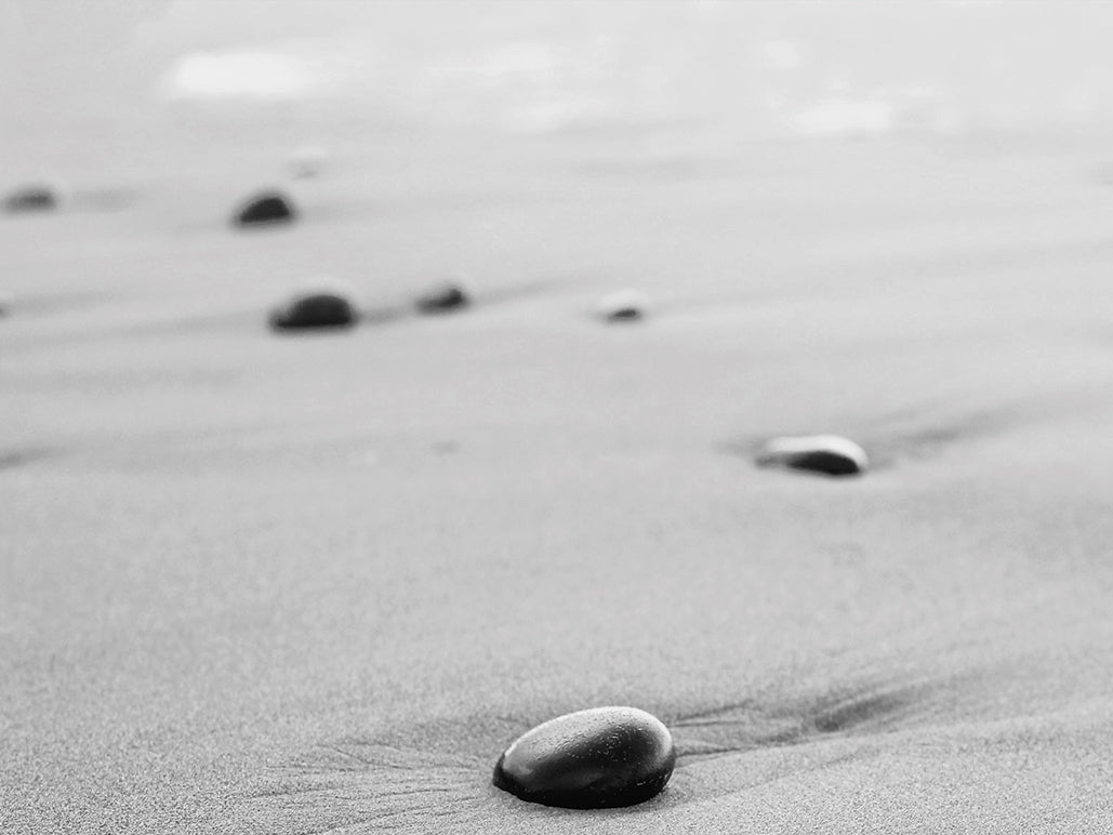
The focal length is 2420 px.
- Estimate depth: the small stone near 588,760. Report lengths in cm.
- I'd say 72 cm.
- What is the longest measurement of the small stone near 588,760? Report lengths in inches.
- I make the small stone near 588,760 about 2 in.
